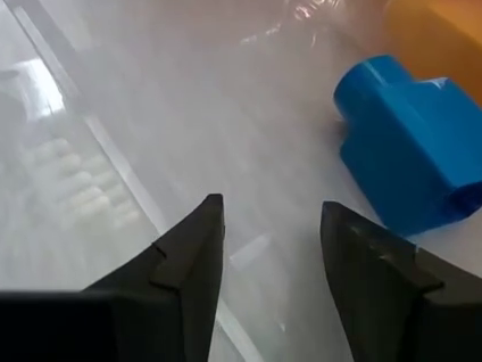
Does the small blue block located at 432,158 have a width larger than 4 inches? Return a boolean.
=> False
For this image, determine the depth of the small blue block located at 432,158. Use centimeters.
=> Approximately 10.2 centimeters
